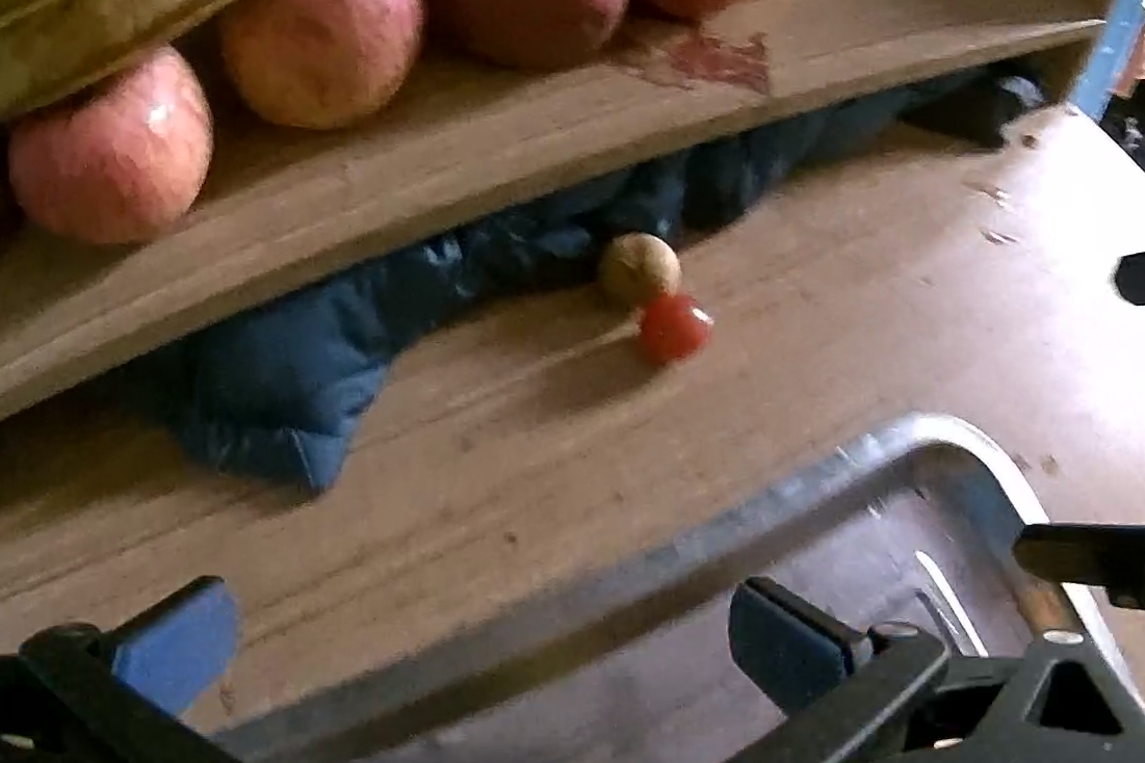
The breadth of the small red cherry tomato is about 0.025 meters.
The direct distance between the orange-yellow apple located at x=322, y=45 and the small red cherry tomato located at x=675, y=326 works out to 0.146 meters.
